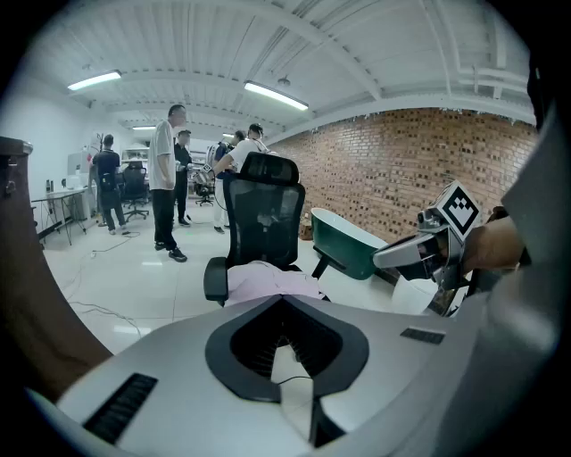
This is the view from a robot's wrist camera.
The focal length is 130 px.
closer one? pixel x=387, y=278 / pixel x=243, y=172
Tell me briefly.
The nearer one is pixel x=243, y=172.
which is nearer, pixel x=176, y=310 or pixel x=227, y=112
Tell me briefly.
Pixel x=176, y=310, by the look of it.
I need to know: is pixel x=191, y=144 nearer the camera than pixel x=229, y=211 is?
No
